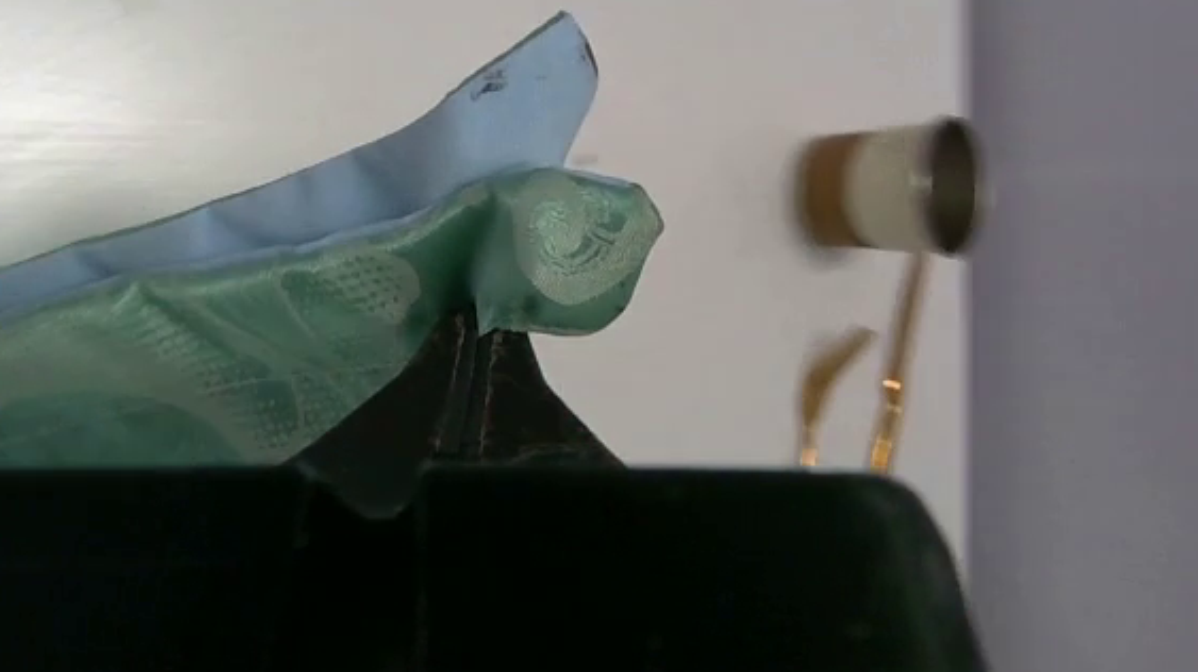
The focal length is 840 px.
### How wide is the small metal cup, for grasping purposes? Round it.
It's about 7 centimetres across.

### Next: overall length of the small metal cup. Round it.
Somewhere around 10 centimetres.

### Need depth of the small metal cup from the camera. Round it.
I'd estimate 44 centimetres.

